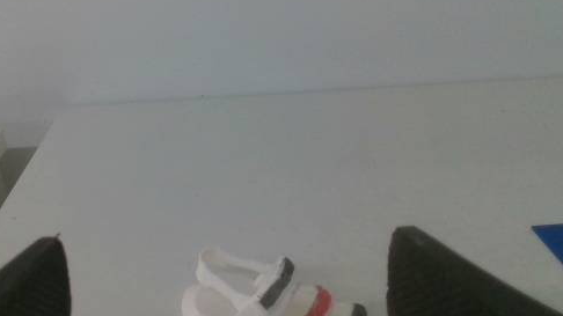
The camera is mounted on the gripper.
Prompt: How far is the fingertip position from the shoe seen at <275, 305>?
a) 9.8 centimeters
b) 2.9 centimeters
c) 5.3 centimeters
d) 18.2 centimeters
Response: d) 18.2 centimeters

